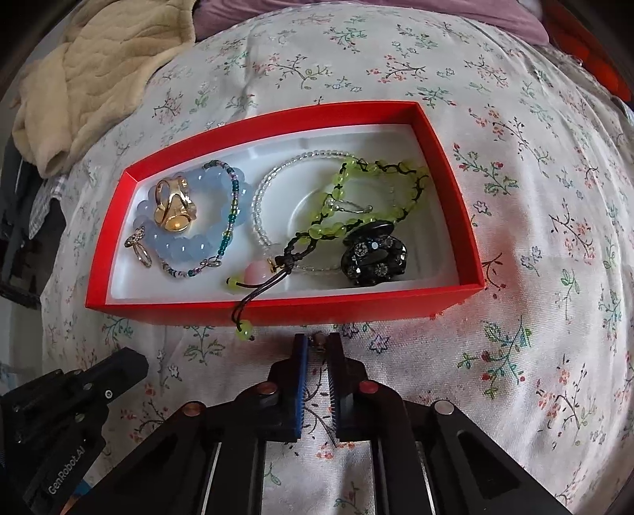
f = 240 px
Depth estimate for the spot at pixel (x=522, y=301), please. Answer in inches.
About 3.8 inches.

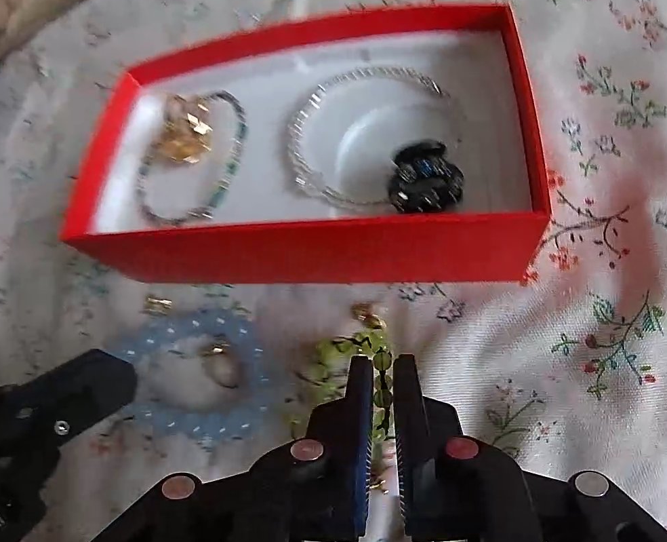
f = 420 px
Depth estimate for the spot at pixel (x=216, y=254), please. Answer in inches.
About 5.7 inches.

